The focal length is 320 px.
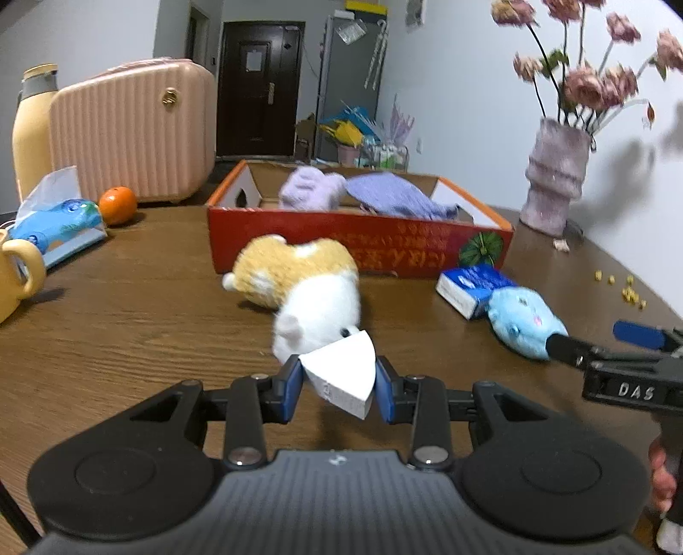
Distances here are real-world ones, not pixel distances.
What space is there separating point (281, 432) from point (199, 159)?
44.0 cm

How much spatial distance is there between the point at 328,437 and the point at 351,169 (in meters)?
0.411

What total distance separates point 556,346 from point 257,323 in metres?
0.225

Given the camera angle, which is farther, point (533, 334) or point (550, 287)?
point (550, 287)

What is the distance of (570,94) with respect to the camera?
13.50 inches

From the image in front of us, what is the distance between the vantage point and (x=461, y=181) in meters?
1.336

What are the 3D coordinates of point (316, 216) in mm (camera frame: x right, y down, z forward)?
(-20, -62, 284)

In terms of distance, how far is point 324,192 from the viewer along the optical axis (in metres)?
0.301

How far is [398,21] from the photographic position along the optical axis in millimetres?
1936

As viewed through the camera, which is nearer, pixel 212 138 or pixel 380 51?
pixel 212 138

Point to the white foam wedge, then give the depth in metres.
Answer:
(341, 375), 0.139 metres

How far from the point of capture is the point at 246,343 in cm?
23.4

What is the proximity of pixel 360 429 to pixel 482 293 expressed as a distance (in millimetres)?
174

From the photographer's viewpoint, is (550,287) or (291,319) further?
(550,287)

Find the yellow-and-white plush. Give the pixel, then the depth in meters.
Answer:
[305,286], 0.222 meters

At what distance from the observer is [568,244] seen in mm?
543

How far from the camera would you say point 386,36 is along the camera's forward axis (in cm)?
225.2

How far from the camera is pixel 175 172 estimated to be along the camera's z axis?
0.428 metres

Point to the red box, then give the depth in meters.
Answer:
(358, 244), 0.307 meters

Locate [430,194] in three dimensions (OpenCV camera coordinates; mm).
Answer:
(157, -155, 519)
